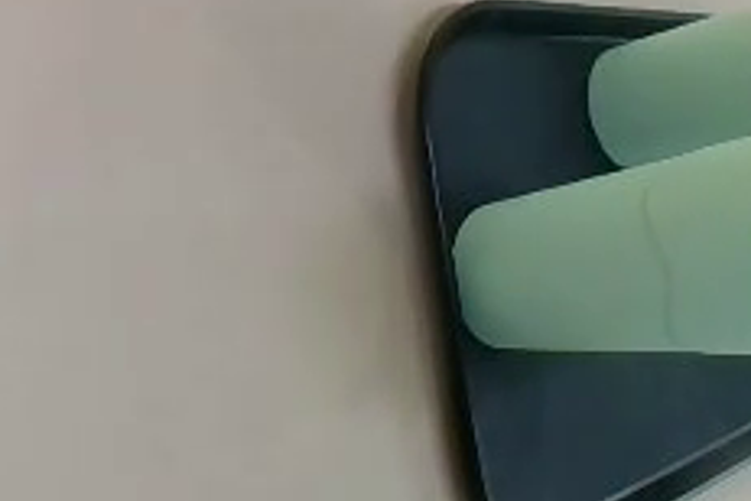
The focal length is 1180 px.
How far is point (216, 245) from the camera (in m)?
0.420
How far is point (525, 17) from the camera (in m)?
0.556
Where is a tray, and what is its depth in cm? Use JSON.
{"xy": [583, 444], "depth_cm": 56.7}
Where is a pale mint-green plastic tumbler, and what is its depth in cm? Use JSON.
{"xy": [720, 248], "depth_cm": 40.9}
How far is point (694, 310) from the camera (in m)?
0.424
